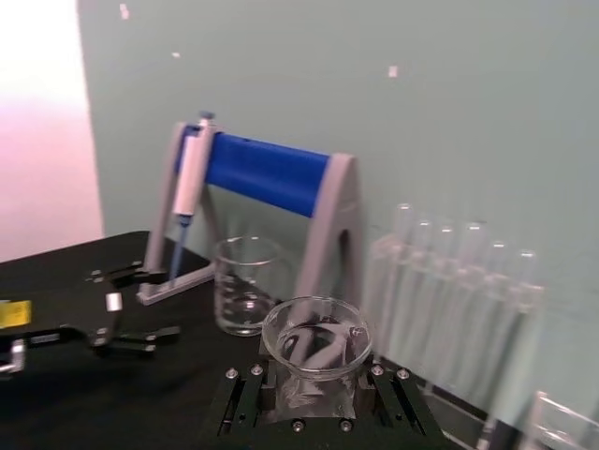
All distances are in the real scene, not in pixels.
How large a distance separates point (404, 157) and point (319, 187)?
11.1 cm

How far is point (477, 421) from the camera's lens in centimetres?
40.4

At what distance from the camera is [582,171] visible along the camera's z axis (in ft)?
1.044

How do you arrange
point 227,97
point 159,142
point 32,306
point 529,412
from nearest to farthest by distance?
1. point 32,306
2. point 529,412
3. point 227,97
4. point 159,142

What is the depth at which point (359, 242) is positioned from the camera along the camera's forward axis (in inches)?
17.24

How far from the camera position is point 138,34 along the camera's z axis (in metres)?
0.711

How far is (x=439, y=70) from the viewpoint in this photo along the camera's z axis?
37.6cm

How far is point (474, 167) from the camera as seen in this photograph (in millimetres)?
376

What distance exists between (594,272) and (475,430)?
0.672ft

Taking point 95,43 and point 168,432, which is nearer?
point 168,432

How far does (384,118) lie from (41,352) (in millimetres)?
504

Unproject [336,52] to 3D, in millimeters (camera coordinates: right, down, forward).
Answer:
(48, -211, 447)

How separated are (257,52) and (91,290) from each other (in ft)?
1.264

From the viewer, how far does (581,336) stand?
0.348m

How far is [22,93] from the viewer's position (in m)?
0.816

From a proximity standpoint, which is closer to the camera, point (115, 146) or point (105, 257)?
point (105, 257)

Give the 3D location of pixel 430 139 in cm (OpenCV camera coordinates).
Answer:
(14.5, -9.3, 39.8)

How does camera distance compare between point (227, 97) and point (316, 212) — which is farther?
point (227, 97)

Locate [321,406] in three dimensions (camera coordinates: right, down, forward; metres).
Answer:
(0.009, 0.070, 0.141)

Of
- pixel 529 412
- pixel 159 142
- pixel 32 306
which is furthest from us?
pixel 159 142

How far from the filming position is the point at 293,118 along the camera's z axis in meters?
0.514

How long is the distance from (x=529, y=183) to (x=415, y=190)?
11.4cm
